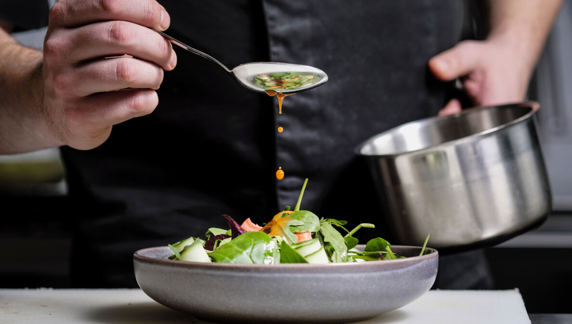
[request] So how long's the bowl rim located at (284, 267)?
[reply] 195 mm
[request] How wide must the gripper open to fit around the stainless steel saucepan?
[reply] 148 mm
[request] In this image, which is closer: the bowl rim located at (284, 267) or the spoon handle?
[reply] The bowl rim
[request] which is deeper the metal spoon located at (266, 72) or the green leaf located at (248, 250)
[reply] The metal spoon
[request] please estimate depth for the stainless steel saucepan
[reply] 710 mm
